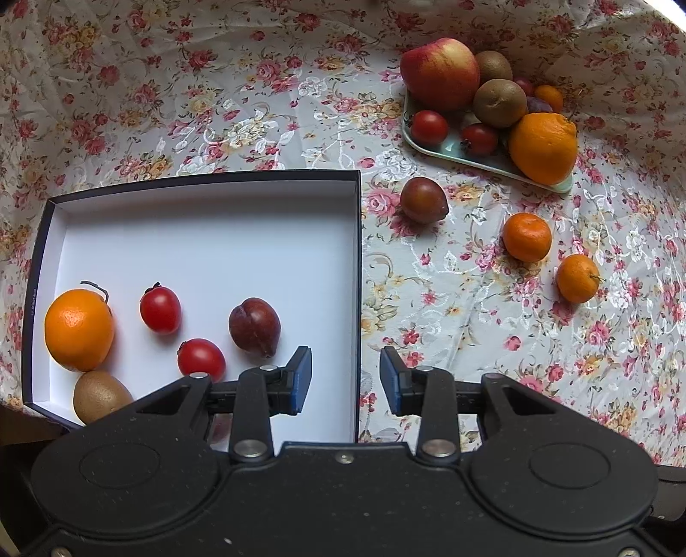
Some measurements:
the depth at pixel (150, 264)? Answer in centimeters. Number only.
23.7

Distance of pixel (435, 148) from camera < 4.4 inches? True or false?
false

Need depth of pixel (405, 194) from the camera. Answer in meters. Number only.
0.232

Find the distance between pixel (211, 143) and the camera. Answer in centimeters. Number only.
27.3

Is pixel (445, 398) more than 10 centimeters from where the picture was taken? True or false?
false

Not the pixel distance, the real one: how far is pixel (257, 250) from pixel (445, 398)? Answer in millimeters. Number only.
194

